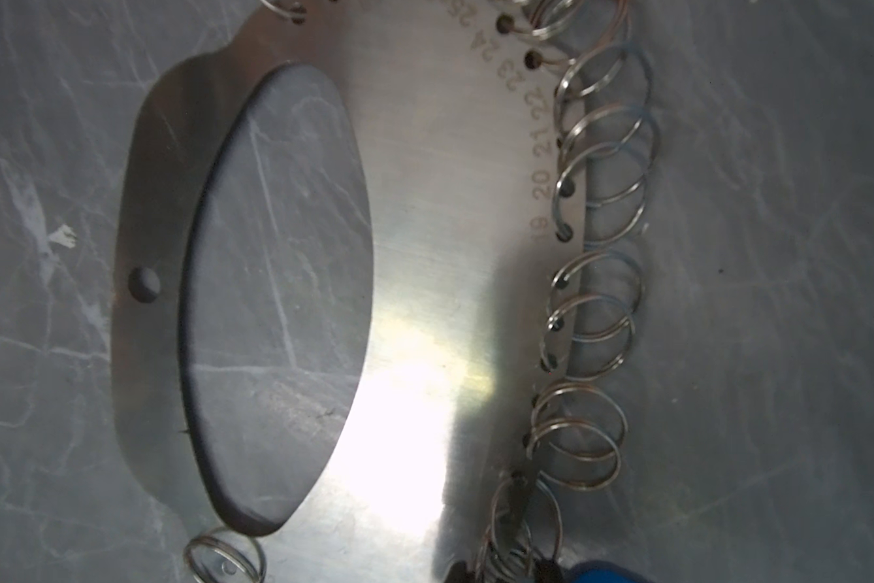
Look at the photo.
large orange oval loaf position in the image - Not in view.
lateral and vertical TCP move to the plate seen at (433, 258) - 0.016 meters to the left and 0.053 meters up.
